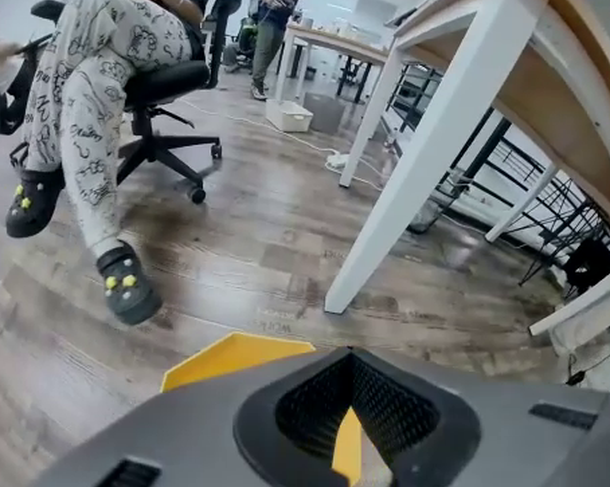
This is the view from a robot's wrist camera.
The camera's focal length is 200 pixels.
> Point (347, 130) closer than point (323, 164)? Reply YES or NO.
NO.
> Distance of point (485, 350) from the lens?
About 52 centimetres.
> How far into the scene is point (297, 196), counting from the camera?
About 88 centimetres.
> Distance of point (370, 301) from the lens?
About 61 centimetres.
